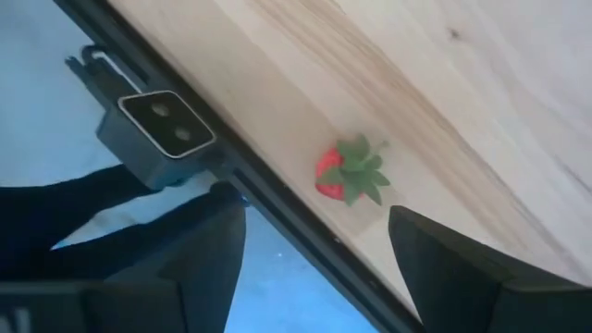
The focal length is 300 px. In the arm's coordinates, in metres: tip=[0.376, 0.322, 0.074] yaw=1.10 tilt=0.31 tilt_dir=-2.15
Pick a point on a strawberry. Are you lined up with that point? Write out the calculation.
Strawberry: at (350, 177)
Where the gripper would land: (342, 178)
Gap right in the picture ≈ 0.004 m
Gap up in the picture ≈ 0.002 m
Picture right, in the arm's axes = (cos(yaw), sin(yaw)) = (cos(1.10), sin(1.10)) = (0.454, 0.891)
Picture up, in the arm's axes = (-sin(yaw), cos(yaw)) = (-0.891, 0.454)
Move = gap right · picture right + gap up · picture up = 0.004 · (0.454, 0.891) + 0.002 · (-0.891, 0.454) = (0.000, 0.004) m
New position = tip + move = (0.376, 0.322) + (0.000, 0.004) = (0.376, 0.326) m
Distance to move = √(0.000² + 0.004²) = 0.004 m
Lined up (within 0.02 m)? 0.004 < 0.02, so yes
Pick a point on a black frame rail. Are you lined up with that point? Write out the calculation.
Black frame rail: at (151, 73)
Where the gripper would land: (342, 178)
Gap right in the picture ≈ -0.126 m
Gap up in the picture ≈ 0.048 m
Picture right, in the arm's axes = (cos(yaw), sin(yaw)) = (cos(1.10), sin(1.10)) = (0.454, 0.891)
Picture up, in the arm's axes = (-sin(yaw), cos(yaw)) = (-0.891, 0.454)
Move = gap right · picture right + gap up · picture up = -0.126 · (0.454, 0.891) + 0.048 · (-0.891, 0.454) = (-0.100, -0.090) m
New position = tip + move = (0.376, 0.322) + (-0.100, -0.090) = (0.276, 0.232) m
Distance to move = √((-0.100)² + (-0.090)²) = 0.135 m
Lined up (within 0.02 m)? 0.135 ≥ 0.02, so no
